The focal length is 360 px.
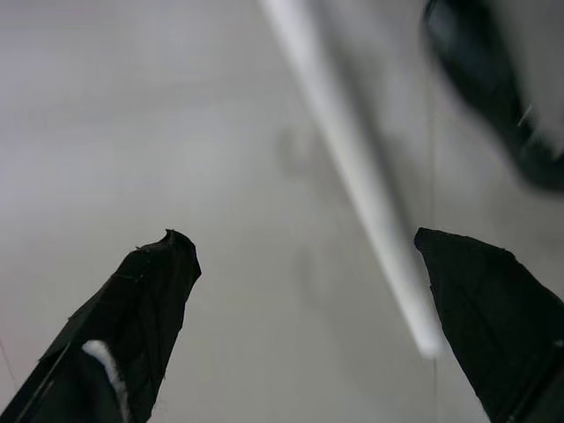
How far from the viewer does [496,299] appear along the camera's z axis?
70 millimetres

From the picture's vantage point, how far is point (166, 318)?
8.0cm

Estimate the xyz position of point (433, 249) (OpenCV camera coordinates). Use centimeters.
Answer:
(3.9, 1.0, 9.4)

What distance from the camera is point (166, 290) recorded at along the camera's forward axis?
8.0 centimetres

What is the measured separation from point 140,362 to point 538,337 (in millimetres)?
71

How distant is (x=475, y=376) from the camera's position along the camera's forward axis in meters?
0.075

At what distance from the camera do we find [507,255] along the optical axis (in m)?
0.074

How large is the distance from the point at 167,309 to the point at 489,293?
6.8 cm

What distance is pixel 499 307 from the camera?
0.069m

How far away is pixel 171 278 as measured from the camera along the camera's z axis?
83 millimetres

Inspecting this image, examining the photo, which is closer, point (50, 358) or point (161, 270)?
point (50, 358)

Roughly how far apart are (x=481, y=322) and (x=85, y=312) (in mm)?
77

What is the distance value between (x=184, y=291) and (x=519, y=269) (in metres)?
0.076

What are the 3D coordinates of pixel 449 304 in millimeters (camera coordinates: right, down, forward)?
(39, 22, 86)

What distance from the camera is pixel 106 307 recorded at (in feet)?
0.212

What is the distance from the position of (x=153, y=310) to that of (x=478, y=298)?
67mm

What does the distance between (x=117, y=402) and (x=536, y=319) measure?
0.074 meters

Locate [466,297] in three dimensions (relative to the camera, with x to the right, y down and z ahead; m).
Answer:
(0.040, 0.018, 0.079)

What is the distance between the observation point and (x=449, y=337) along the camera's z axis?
0.085 metres
